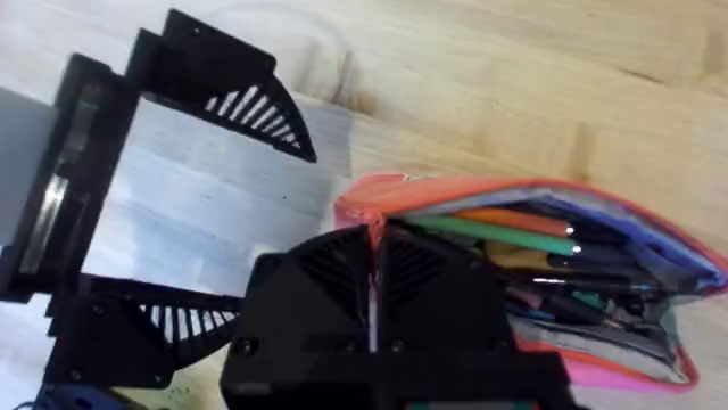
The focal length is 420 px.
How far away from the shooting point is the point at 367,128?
33.1cm

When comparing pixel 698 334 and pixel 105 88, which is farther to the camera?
pixel 698 334

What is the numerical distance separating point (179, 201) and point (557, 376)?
0.328m

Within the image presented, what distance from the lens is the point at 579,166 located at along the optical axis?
30.1 cm

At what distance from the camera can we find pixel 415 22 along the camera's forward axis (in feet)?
1.094

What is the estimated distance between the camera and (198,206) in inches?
13.72

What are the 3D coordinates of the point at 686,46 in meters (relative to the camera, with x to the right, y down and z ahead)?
(0.227, -0.109, 0.297)

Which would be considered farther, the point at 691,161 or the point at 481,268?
the point at 691,161

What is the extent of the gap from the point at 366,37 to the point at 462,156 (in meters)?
0.126

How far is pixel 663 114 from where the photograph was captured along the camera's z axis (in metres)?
0.295

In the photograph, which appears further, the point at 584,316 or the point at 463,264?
the point at 584,316

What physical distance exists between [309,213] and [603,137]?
22.6 cm

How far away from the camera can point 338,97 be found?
338 mm

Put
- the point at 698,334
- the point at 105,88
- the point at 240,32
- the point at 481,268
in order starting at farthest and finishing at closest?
the point at 240,32 > the point at 698,334 > the point at 105,88 > the point at 481,268

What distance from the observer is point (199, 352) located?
0.736 ft

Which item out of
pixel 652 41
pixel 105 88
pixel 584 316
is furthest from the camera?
pixel 652 41

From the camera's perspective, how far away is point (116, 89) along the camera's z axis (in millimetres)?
174

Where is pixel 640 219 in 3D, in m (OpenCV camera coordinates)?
(0.140, 0.010, 0.215)

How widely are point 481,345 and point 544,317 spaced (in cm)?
15.5

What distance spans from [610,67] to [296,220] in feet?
0.860

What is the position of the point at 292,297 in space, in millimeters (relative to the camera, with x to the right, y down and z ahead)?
(-24, 31, 132)

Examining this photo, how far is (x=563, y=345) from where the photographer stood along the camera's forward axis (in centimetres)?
23.0

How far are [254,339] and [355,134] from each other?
0.768ft
